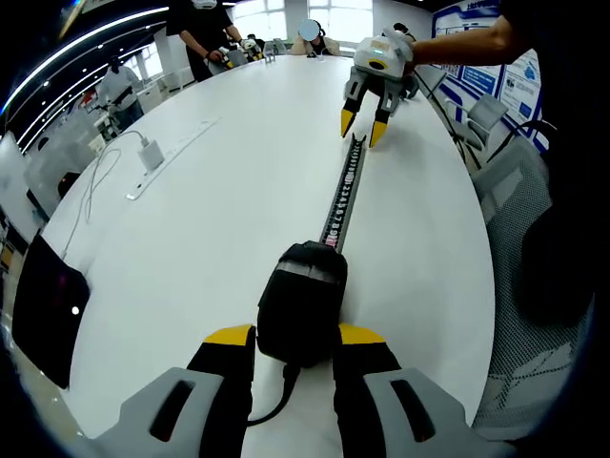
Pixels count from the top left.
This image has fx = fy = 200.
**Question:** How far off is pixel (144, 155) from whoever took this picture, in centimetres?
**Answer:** 28.2

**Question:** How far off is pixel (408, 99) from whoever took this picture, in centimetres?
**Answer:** 52.6

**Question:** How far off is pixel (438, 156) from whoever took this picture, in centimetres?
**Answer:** 31.9

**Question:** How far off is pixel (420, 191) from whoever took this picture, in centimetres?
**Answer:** 26.2

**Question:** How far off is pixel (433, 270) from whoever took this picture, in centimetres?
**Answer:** 19.5

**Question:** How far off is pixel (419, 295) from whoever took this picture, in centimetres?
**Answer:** 18.1

